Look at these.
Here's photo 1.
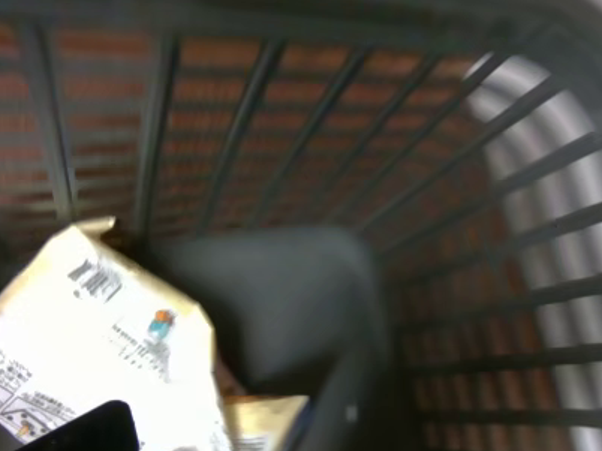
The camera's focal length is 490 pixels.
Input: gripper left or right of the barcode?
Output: right
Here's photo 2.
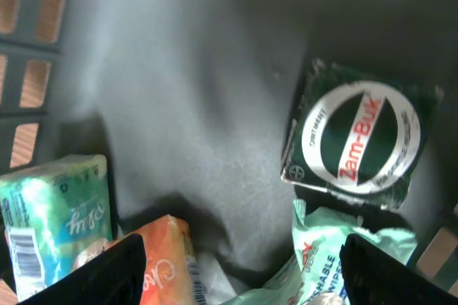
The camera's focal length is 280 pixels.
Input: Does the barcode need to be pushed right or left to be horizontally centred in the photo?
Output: right
